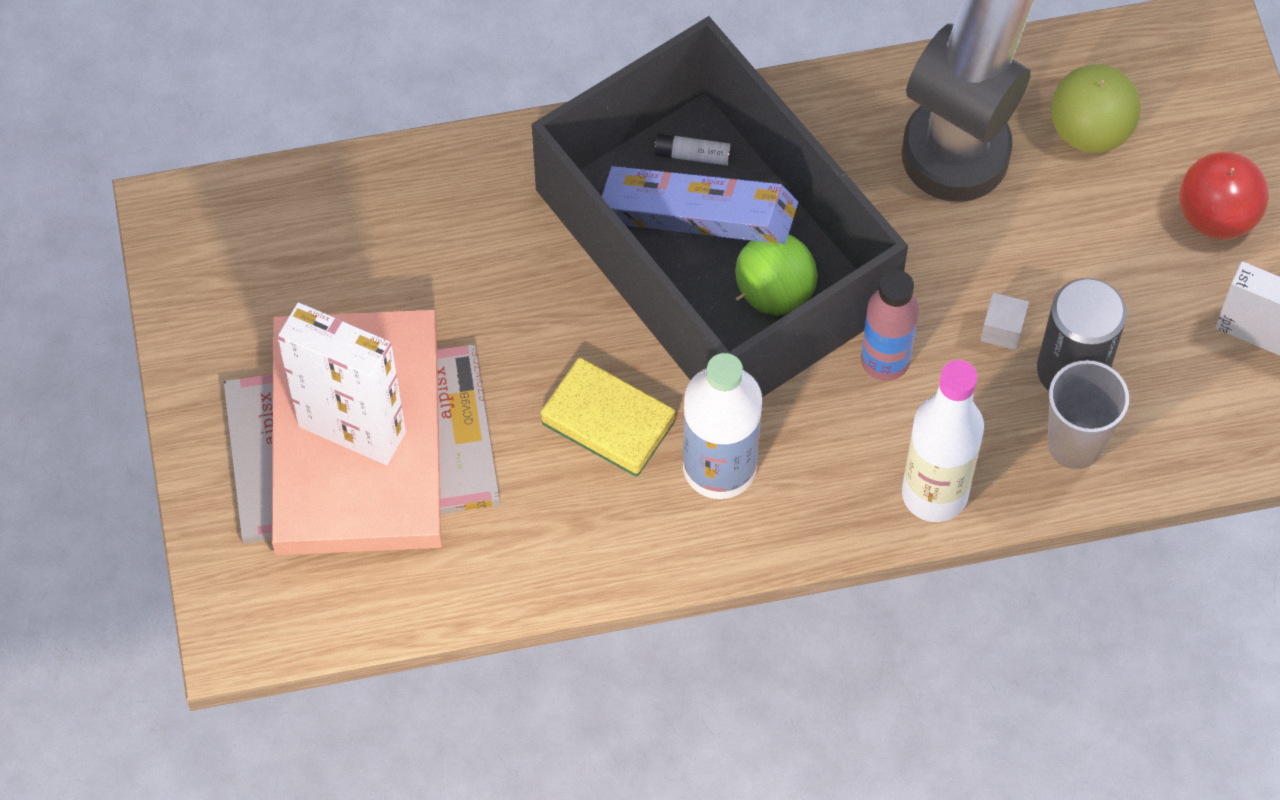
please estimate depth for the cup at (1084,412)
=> Approximately 2.72 metres
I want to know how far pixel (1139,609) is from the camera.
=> Approximately 3.46 metres
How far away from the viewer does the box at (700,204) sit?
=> Approximately 2.74 metres
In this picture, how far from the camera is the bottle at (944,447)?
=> Approximately 2.57 metres
